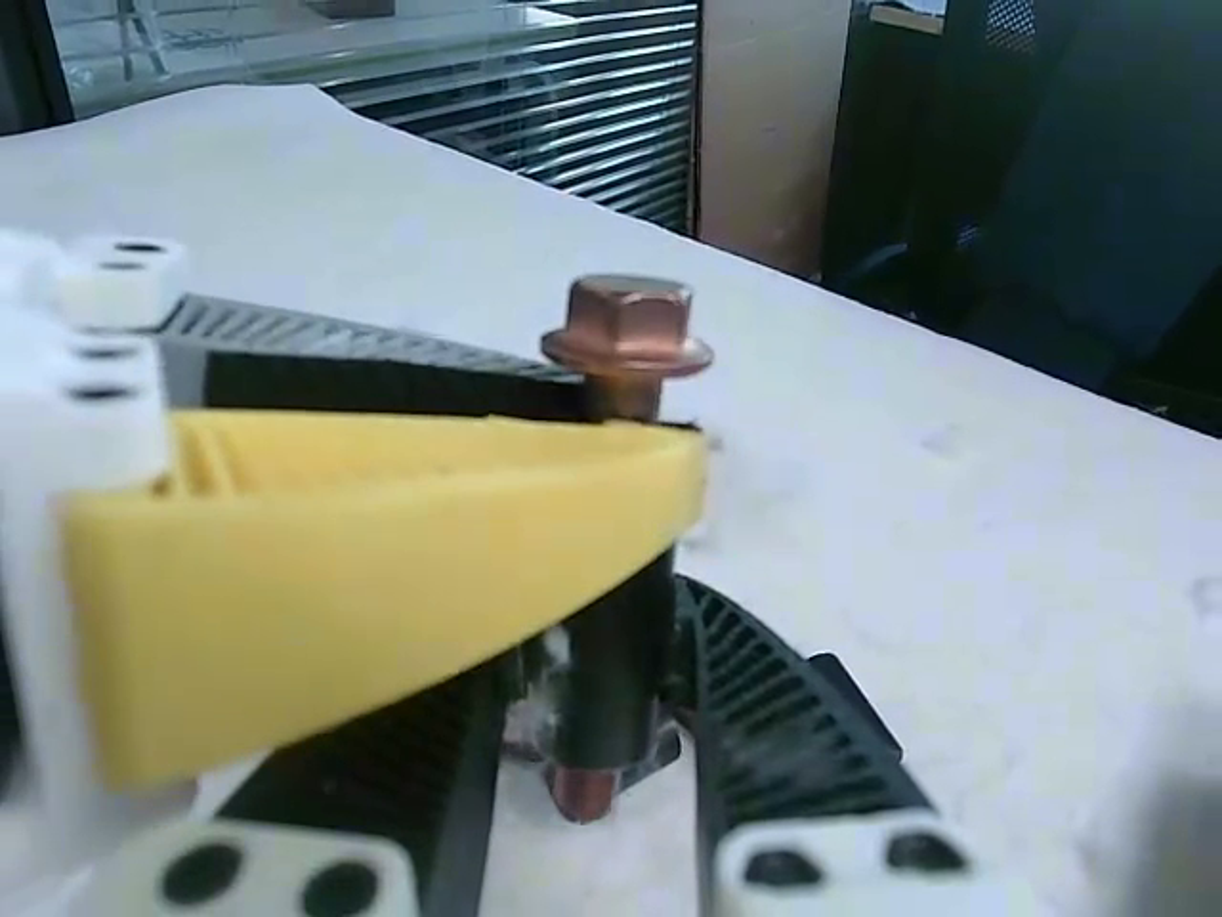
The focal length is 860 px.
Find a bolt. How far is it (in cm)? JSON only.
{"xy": [627, 329], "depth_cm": 10.6}
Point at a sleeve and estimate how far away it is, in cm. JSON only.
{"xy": [619, 621], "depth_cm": 11.6}
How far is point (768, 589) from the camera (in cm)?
31.0
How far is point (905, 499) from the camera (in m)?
0.365
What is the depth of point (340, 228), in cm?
54.2
